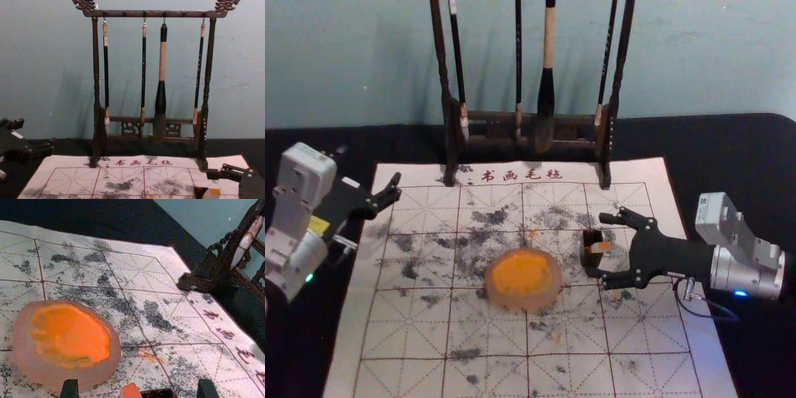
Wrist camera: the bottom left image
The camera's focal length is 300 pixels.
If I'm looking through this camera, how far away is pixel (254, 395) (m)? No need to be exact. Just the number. 0.30
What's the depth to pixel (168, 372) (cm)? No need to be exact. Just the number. 28
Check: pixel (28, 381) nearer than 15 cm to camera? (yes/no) no
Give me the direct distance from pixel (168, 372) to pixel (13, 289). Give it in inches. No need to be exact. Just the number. 7
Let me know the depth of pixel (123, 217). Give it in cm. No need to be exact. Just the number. 60
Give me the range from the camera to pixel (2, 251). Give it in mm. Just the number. 350
